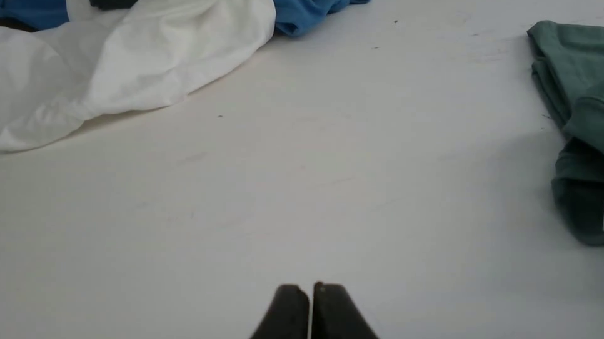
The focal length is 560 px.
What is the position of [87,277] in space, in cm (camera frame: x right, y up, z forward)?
(-11.6, -5.8, 30.4)

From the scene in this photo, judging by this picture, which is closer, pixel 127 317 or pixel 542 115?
pixel 127 317

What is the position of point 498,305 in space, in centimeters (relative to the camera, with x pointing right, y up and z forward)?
(9.0, -6.3, 25.9)

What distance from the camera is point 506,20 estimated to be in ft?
1.545

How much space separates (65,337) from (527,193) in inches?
9.95

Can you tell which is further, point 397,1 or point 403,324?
point 397,1

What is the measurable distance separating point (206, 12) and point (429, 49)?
0.180m

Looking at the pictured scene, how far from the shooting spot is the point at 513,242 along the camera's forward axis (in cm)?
28.6

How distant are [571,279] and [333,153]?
0.513 feet

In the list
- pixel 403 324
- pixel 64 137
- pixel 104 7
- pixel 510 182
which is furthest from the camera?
pixel 104 7

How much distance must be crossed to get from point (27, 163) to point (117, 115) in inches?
2.84

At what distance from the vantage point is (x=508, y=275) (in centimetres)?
27.1

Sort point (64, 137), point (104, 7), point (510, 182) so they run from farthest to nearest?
point (104, 7), point (64, 137), point (510, 182)

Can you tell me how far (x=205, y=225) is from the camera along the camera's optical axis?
0.325m

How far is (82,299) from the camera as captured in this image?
292mm

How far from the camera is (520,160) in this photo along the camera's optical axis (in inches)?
13.19

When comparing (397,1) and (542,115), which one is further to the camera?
(397,1)

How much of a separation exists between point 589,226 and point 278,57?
276 mm

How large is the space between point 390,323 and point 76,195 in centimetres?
21.7

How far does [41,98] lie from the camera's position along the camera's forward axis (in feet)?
1.445

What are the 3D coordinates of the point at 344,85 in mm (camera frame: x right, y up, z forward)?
(32, 63, 424)

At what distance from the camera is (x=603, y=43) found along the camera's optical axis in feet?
1.348

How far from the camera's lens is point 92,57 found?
1.436 ft
